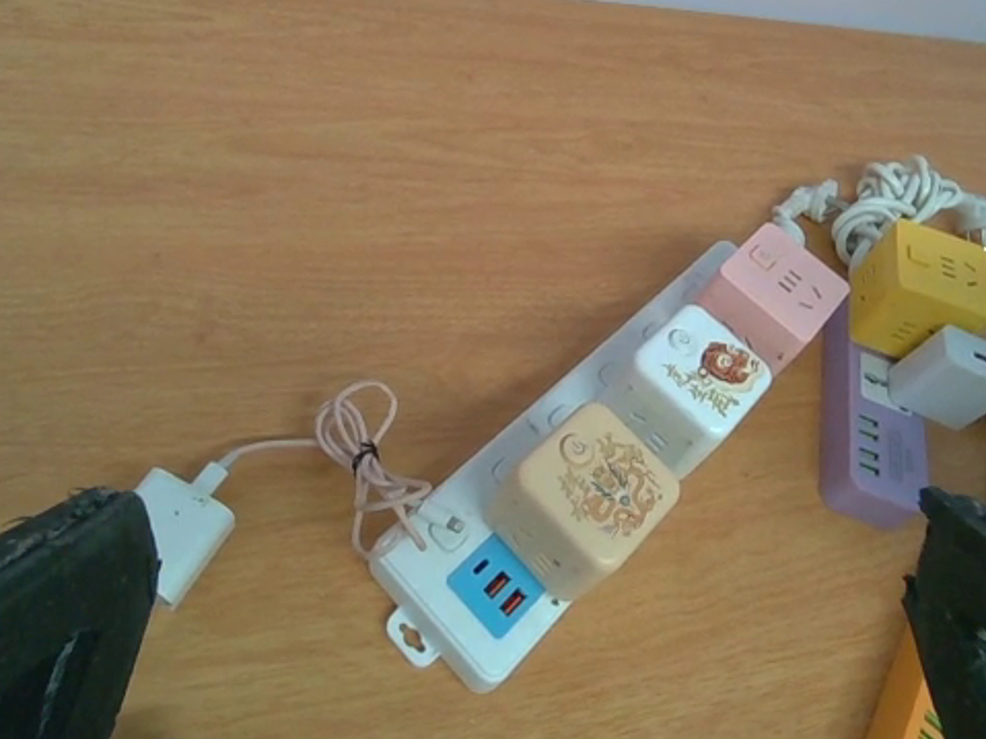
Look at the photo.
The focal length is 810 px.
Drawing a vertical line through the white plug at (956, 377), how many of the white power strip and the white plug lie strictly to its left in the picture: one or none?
one

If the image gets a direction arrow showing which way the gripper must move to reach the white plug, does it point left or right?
right

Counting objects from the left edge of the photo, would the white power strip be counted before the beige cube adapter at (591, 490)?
yes

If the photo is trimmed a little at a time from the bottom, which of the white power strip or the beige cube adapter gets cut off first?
the white power strip

